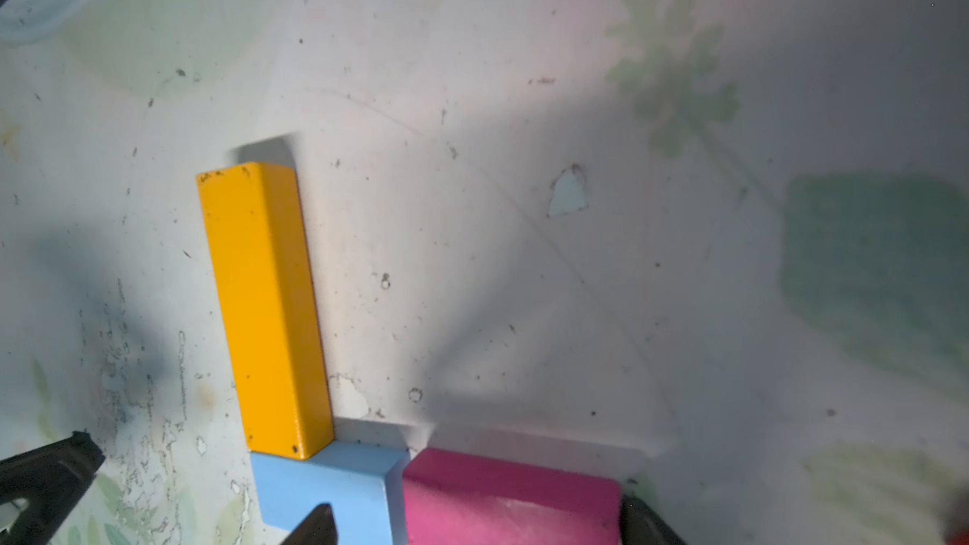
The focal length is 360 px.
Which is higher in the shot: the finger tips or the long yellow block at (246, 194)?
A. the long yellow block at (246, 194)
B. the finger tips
A
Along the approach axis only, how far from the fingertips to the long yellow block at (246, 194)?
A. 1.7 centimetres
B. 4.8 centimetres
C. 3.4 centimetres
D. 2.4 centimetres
B
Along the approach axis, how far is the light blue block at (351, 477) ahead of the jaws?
1.7 centimetres
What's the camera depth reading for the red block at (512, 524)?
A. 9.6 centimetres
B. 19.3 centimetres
A
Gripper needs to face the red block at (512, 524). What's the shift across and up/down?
right: 1.2 centimetres and down: 0.4 centimetres
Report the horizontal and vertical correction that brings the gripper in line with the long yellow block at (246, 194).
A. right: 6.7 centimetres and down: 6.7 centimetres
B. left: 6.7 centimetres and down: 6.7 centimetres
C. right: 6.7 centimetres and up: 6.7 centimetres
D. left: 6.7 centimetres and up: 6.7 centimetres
D
